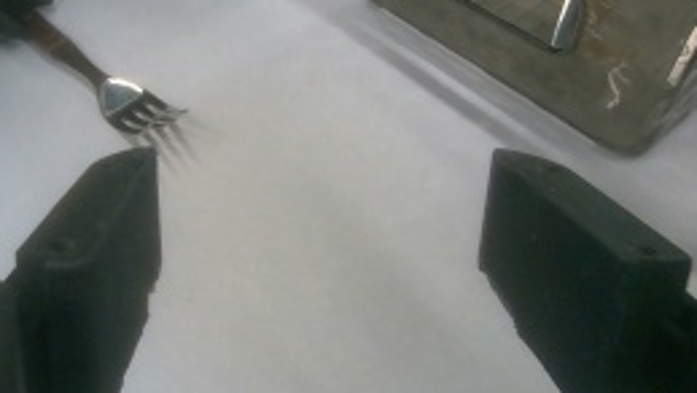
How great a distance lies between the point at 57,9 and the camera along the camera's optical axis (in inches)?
12.21

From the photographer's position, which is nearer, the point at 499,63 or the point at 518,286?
the point at 518,286

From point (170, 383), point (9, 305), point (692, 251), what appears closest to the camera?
point (9, 305)

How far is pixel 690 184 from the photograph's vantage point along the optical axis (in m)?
0.227

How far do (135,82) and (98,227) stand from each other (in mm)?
223

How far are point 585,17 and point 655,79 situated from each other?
0.098 feet

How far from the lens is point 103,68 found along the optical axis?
0.917 ft

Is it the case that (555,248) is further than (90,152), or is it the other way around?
(90,152)

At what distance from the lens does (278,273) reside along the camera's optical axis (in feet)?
0.695

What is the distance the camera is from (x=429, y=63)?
0.270 meters

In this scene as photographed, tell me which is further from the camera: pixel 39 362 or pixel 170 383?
pixel 170 383

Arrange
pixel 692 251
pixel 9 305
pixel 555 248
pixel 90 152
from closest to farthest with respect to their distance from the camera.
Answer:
pixel 9 305
pixel 555 248
pixel 692 251
pixel 90 152

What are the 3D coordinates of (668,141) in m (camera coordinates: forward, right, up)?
(0.239, 0.120, 0.022)

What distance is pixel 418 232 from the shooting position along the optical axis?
0.220 metres

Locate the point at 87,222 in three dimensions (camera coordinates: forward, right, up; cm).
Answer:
(7.2, -3.3, -0.3)

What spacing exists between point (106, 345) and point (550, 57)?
0.661ft

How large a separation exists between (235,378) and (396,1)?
0.186m

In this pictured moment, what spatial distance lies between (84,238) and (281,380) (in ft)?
0.438

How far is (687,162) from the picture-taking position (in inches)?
9.17

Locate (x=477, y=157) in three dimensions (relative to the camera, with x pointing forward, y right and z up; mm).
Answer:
(238, 50, 16)

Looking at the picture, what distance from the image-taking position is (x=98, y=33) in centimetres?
29.6

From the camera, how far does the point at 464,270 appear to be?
21.1 centimetres

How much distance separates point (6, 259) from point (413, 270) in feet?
0.514
